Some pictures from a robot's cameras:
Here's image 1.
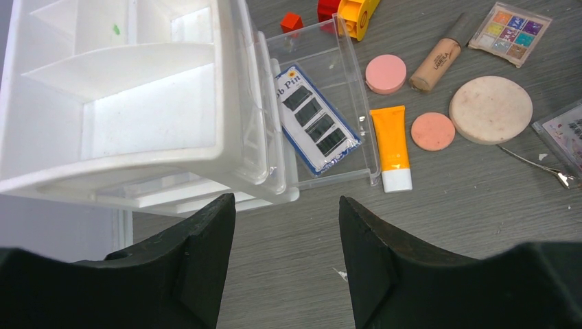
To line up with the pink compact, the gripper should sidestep right.
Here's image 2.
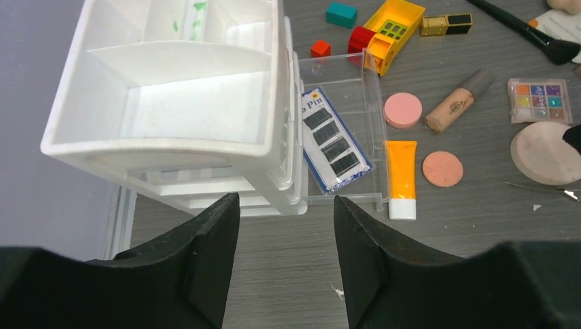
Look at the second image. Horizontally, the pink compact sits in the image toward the right.
